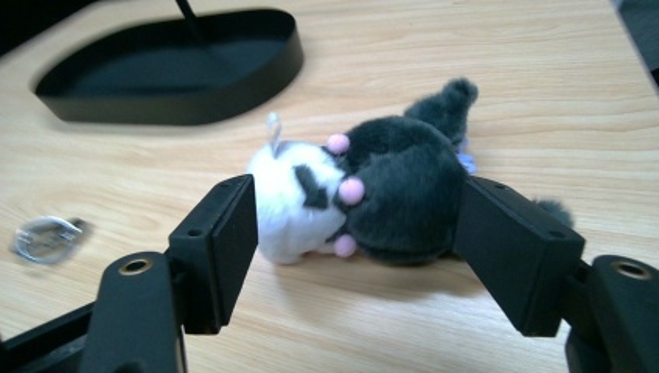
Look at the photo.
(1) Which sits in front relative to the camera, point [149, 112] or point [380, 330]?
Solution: point [380, 330]
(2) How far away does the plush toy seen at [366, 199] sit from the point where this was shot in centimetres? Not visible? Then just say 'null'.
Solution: 13.5cm
